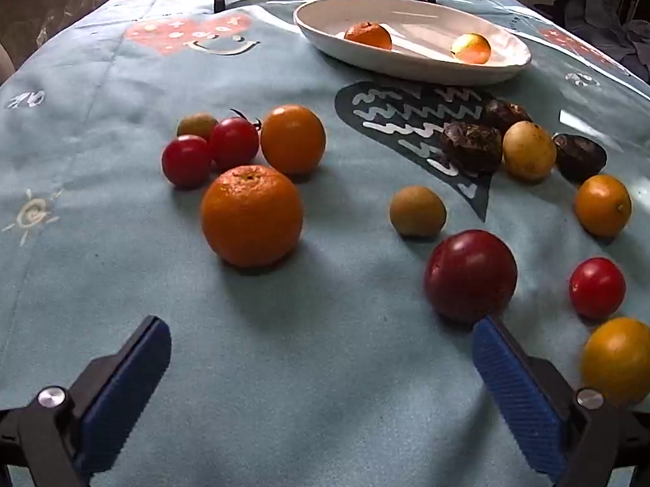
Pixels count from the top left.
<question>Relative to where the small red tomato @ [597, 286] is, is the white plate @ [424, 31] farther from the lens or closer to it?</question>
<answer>farther</answer>
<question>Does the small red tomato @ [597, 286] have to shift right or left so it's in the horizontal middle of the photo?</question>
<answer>left</answer>
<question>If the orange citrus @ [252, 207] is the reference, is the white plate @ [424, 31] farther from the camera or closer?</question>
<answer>farther</answer>
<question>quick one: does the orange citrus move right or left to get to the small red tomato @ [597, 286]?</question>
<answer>right</answer>
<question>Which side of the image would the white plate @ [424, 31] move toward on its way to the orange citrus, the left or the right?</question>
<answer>left</answer>
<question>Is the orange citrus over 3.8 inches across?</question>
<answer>no</answer>
